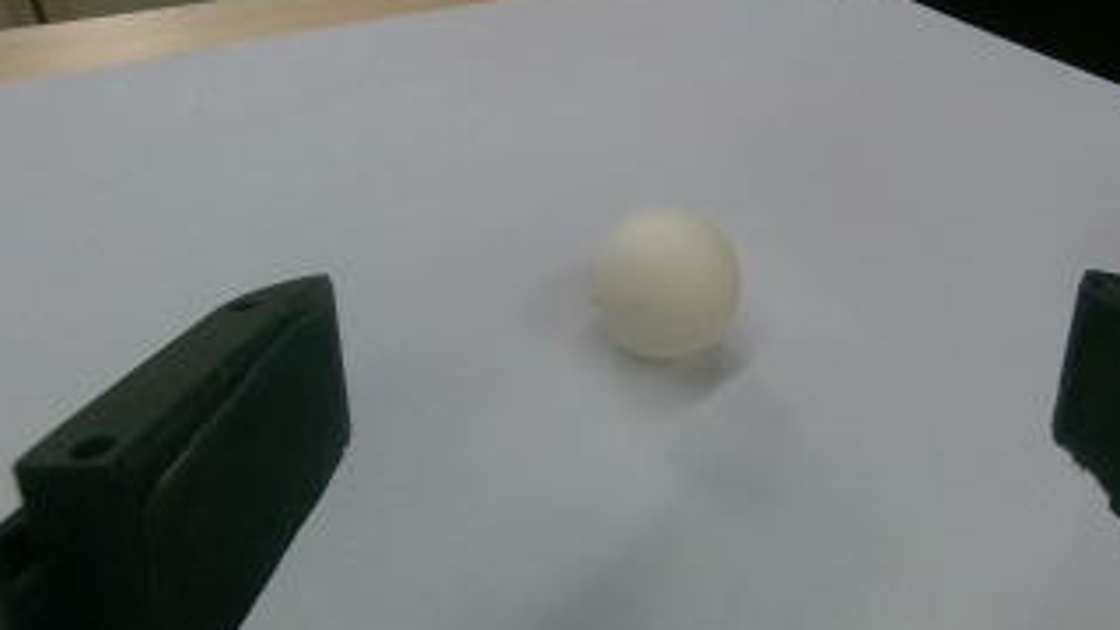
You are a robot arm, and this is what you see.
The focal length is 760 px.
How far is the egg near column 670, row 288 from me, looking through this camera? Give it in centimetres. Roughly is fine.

19 cm

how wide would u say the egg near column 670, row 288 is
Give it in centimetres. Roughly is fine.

4 cm

